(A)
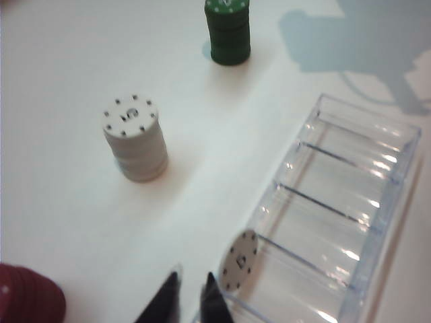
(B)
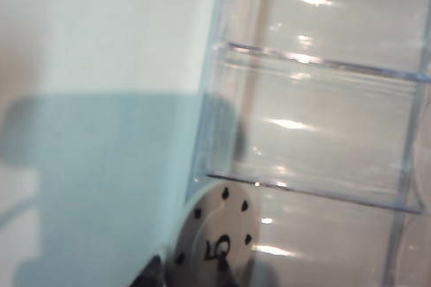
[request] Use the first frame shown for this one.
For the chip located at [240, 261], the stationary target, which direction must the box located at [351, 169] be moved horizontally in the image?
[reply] Left
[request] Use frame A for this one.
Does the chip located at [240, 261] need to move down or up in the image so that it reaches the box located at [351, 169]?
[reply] Up
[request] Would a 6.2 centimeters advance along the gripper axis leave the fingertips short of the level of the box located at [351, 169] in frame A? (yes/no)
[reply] Yes
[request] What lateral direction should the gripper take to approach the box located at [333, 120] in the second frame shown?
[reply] Right
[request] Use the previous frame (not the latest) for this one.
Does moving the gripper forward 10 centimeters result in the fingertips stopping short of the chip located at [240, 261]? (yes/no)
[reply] No
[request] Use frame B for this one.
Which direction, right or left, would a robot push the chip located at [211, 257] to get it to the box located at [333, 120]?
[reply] Right
